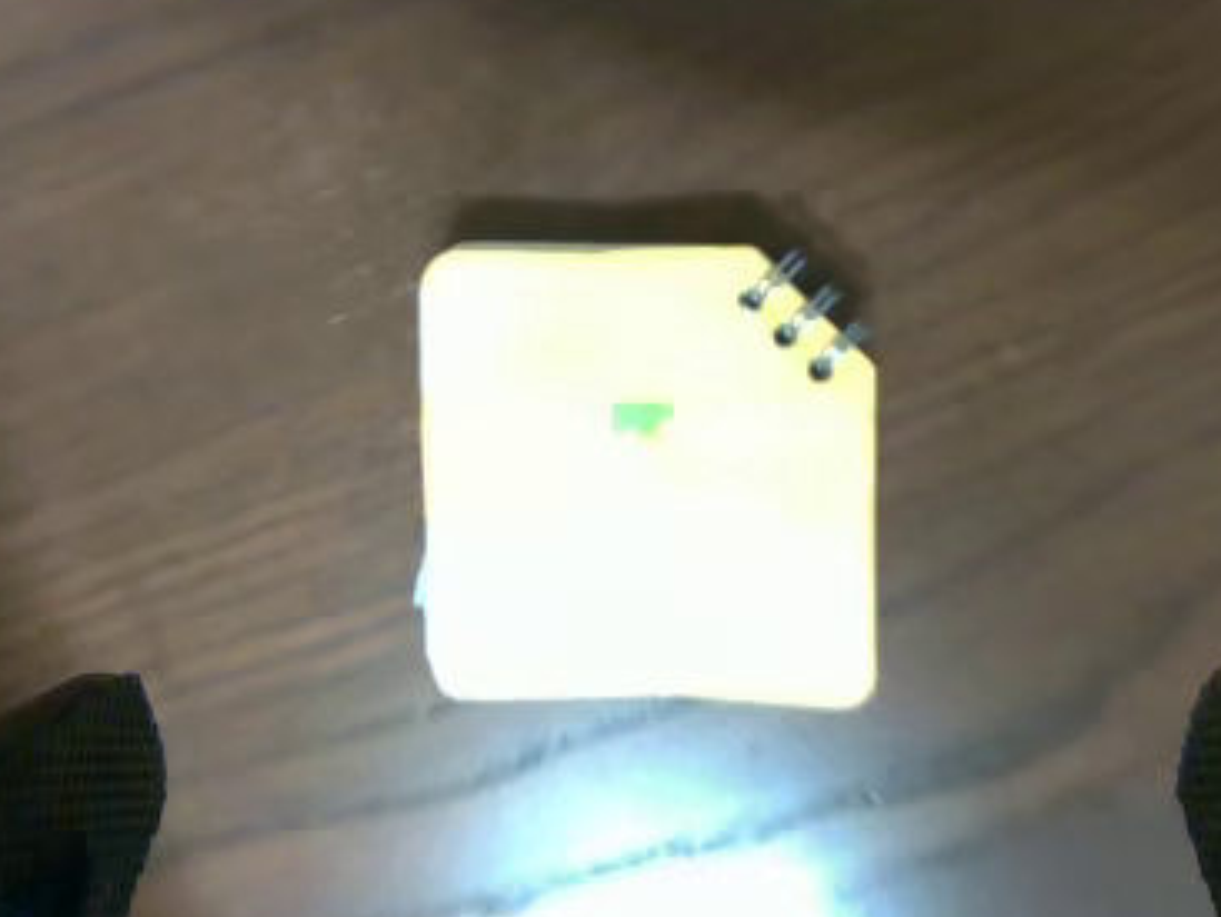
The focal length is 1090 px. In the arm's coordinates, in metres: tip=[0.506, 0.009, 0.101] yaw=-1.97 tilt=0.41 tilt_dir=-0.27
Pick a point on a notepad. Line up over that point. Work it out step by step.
Notepad: at (648, 385)
Where the gripper would land: (695, 549)
Error right in the image ≈ -0.009 m
Error up in the image ≈ 0.028 m
Image right, in the arm's axes = (cos(yaw), sin(yaw)) = (cos(-1.97), sin(-1.97)) = (-0.389, -0.921)
Image up, in the arm's axes = (-sin(yaw), cos(yaw)) = (0.921, -0.389)
Move = error right × image right + error up × image up = -0.009 × (-0.389, -0.921) + 0.028 × (0.921, -0.389) = (0.029, -0.003) m
Target = tip + move = (0.506, 0.009) + (0.029, -0.003) = (0.535, 0.006) m
Distance to move = √(0.029² + (-0.003)²) = 0.029 m
Lined up before moving (within 0.02 m)? 0.029 ≥ 0.02, so no
